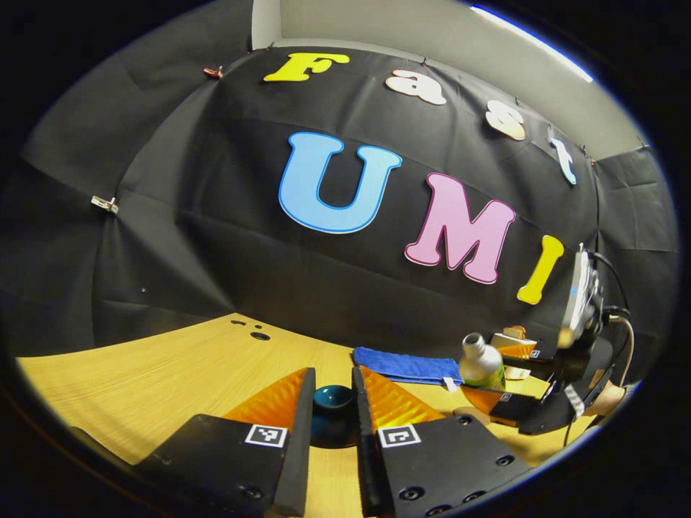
- What depth would a depth sensor at the camera report for the folded blue cloth located at column 404, row 364?
- Roughly 53.1cm from the viewpoint.
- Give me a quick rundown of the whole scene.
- A gripper with two jaws is over a light wooden table, with a round dark teal object between its fingers. A cloth, a bottle and another device with cables are further back on the right. Behind it all is a black fabric backdrop with large colourful letters on it.
- Depth-wise, the pale wooden bench located at column 176, row 367 or the spot located at column 332, row 400: which comes first?
- Closer: the spot located at column 332, row 400
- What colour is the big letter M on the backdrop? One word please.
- Pink
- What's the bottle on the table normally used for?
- It's normally used for holding liquid.
- Report the point-to-point distance between the pale wooden bench located at column 176, row 367 and the folded blue cloth located at column 404, row 364.
- Around 51.8cm.
- What distance is the surface at column 209, row 184 from the camera at?
- 56.0cm from the camera.
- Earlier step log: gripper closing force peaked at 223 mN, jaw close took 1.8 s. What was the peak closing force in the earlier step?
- 223 mN
